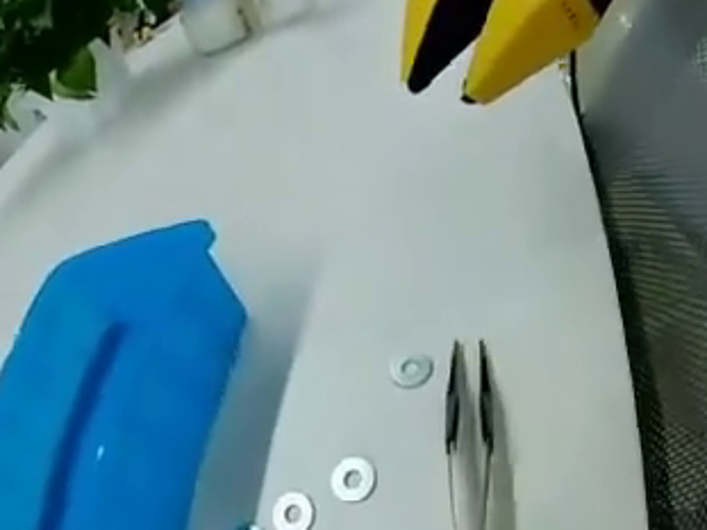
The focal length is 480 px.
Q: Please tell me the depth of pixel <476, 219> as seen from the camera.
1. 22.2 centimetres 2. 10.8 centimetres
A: 1
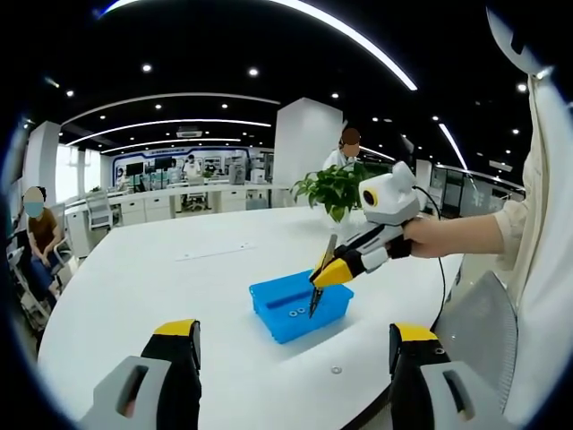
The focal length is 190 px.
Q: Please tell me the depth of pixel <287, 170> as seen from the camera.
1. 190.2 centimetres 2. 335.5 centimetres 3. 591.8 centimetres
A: 2
